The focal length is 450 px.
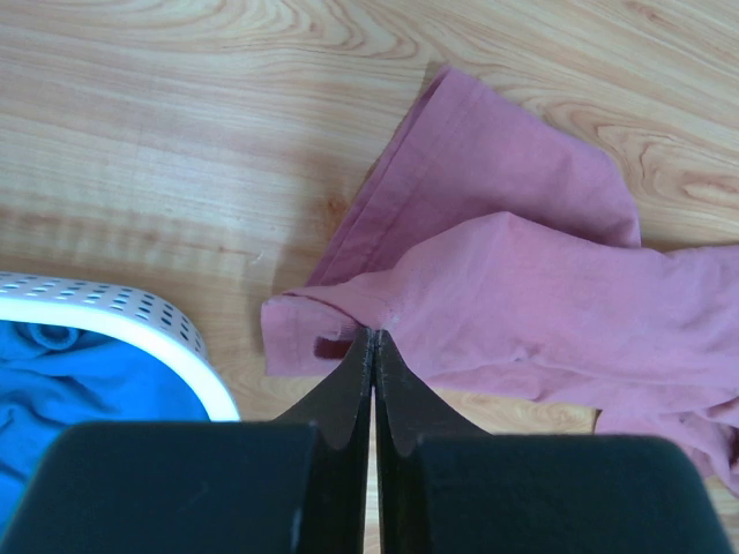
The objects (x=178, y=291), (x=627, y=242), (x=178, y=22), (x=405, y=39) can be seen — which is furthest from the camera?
(x=627, y=242)

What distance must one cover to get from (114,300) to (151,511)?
21.3 centimetres

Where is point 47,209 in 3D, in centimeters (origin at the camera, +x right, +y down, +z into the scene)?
(-17.2, -3.7, 23.2)

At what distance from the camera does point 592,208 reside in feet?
0.914

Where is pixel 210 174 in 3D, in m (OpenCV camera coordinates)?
(-0.090, -0.057, 0.243)

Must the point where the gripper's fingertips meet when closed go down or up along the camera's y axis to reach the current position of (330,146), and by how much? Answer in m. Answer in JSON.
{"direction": "up", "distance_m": 0.095}

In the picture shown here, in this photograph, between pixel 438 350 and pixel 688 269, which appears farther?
pixel 688 269

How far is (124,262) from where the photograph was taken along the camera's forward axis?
0.249 metres

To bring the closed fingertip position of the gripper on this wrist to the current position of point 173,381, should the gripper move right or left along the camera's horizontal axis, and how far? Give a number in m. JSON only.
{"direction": "left", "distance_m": 0.099}

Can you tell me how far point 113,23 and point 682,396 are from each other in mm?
445

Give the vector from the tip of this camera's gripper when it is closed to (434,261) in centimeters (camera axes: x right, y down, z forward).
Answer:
(3.2, -3.1, 9.3)

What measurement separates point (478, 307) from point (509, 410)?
4.60 inches

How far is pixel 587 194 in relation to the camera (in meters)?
0.274

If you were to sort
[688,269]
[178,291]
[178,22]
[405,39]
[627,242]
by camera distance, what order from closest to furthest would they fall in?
[178,22]
[405,39]
[178,291]
[627,242]
[688,269]

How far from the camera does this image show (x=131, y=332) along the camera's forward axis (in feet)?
0.572

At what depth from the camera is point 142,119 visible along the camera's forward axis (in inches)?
8.96

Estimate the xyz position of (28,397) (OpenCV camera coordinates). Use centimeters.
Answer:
(-18.1, 6.1, 23.1)

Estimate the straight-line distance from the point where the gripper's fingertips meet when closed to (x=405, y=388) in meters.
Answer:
0.054

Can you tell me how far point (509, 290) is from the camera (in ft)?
0.890

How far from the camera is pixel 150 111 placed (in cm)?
22.7

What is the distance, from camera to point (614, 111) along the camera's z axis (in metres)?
0.279

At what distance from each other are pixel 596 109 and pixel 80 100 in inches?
11.34

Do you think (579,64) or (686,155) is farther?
(686,155)

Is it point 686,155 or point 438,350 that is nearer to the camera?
point 438,350

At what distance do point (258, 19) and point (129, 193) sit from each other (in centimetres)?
11.2

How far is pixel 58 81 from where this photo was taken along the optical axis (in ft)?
0.705

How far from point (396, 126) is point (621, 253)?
0.159 m
